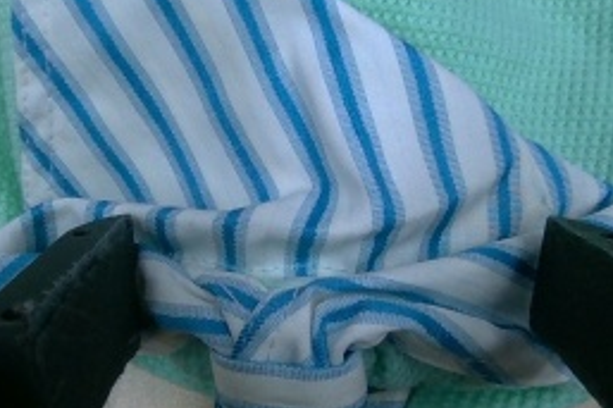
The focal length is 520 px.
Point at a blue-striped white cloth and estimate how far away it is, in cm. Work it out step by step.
Pixel: (337, 196)
Opposite edges: (14, 84), (567, 381)
Span in the image = √((567 − 14)² + (381 − 84)²) = 628 px
Real span ≈ 11.8 cm
Depth = focal length × real span / span in the image = 520 × 11.8 / 628 = 9.8 cm
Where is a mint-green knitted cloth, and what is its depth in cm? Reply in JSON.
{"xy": [542, 25], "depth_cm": 11.7}
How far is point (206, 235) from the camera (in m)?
0.09
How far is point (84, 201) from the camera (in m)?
0.10
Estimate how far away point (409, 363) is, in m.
0.10
